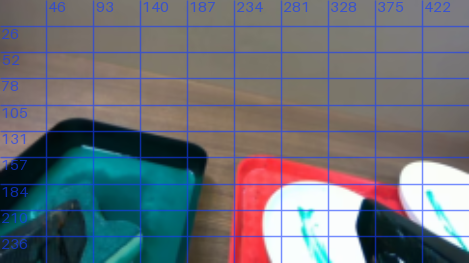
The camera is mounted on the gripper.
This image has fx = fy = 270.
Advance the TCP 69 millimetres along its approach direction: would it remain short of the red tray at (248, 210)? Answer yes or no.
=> yes
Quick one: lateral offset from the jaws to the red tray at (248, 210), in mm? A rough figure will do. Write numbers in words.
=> right thirty-two millimetres
